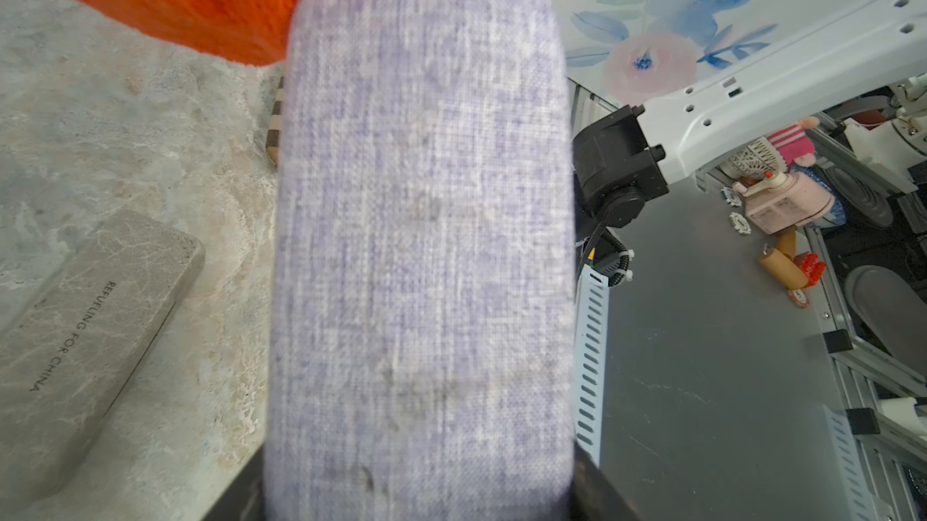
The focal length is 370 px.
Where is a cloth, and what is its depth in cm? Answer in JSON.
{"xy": [421, 443], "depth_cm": 6.3}
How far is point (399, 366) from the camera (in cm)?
6.3
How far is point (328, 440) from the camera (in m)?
0.064
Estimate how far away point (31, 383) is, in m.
0.210
